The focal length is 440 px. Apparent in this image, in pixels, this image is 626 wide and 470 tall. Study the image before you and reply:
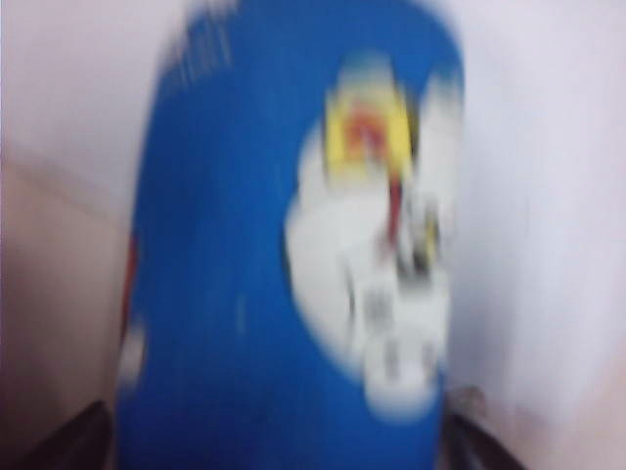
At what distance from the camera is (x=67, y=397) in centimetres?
12.1

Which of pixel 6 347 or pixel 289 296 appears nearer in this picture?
pixel 289 296

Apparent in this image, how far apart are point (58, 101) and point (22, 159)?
0.73 inches

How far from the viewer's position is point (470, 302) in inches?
4.39

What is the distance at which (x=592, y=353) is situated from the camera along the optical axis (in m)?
0.110

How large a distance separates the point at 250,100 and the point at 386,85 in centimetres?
2.4

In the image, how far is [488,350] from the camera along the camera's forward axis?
111 millimetres

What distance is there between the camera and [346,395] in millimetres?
76

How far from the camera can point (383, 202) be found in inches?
3.06

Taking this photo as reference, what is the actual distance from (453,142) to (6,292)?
12.2 centimetres

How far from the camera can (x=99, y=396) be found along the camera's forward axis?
12.0 cm

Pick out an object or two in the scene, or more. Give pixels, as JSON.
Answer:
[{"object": "glossy blue glasses case", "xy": [280, 255]}]

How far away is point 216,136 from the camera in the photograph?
0.080 metres

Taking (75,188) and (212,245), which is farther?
(75,188)

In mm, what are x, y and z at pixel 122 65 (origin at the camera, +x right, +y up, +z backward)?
(-52, 45, -119)

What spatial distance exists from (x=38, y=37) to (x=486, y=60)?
0.118 m

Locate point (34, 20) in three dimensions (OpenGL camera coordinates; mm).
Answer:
(-77, 58, -121)
